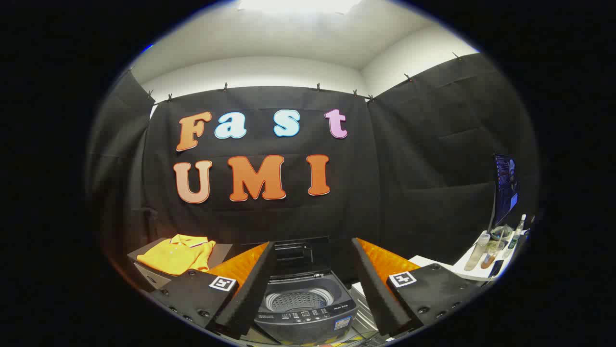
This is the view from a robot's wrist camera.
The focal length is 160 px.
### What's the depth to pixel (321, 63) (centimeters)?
167.0 centimeters or so.

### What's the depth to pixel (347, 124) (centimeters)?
123.3 centimeters or so.

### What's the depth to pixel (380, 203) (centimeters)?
122.4 centimeters or so.

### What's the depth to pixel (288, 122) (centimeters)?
108.8 centimeters or so.

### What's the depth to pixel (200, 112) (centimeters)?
88.2 centimeters or so.

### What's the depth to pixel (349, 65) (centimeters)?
182.1 centimeters or so.

